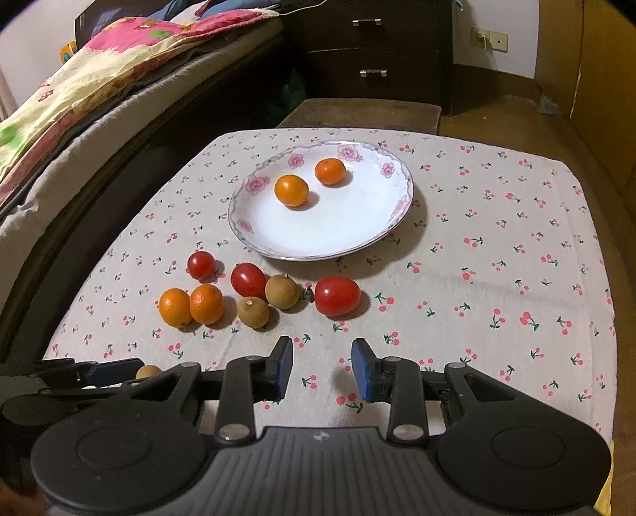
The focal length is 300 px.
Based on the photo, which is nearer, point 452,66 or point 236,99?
point 236,99

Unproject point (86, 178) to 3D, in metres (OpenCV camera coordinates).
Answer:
(-0.353, -0.148, 0.325)

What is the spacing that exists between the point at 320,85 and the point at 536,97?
1012 mm

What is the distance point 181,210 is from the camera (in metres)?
0.363

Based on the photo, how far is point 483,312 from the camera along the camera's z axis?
21.4 cm

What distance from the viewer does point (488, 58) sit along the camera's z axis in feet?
2.992

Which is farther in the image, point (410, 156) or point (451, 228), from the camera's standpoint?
point (410, 156)

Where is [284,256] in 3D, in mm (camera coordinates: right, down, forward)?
(-29, -16, 239)

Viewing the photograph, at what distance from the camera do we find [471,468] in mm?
42

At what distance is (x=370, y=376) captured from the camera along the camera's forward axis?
0.332 feet

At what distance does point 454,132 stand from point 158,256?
3.168 ft

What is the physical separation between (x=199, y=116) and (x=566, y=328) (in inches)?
27.82

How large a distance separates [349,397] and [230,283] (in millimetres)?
155

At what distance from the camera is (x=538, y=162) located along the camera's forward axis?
297 millimetres

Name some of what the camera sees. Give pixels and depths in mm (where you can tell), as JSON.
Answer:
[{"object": "wooden stool", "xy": [366, 113], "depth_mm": 463}, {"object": "cherry-print cloth", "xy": [497, 254], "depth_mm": 241}, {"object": "white floral plate", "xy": [350, 230], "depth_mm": 283}, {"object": "dark drawer chest", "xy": [378, 48], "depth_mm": 770}, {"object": "bed", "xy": [80, 99]}]

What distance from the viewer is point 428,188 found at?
0.308 m

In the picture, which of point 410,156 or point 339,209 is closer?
point 339,209

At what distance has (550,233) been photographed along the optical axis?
23.9cm
